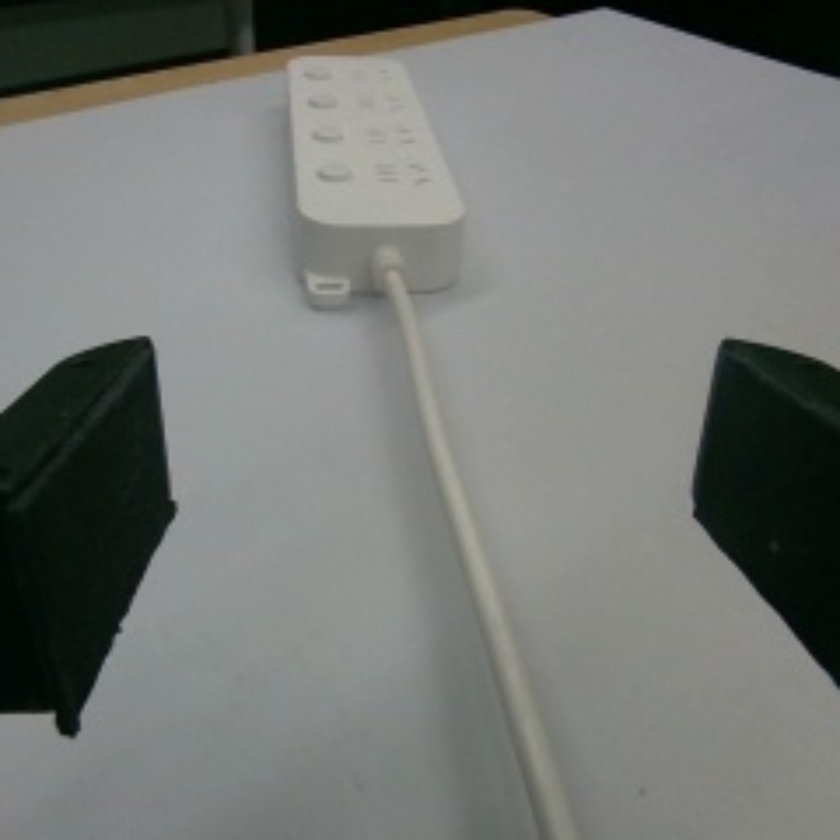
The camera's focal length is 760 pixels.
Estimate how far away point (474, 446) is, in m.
0.25
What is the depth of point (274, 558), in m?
0.21
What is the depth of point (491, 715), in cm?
18.0
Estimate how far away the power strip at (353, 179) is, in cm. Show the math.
True size ≈ 6.8 cm
Endpoints: (294, 183), (448, 174)
Size in pixels = √((448 - 294)² + (183 - 174)²) = 154 px
Distance from the camera = focal length × true size / size in pixels = 760 × 6.8 / 154 = 33.6 cm
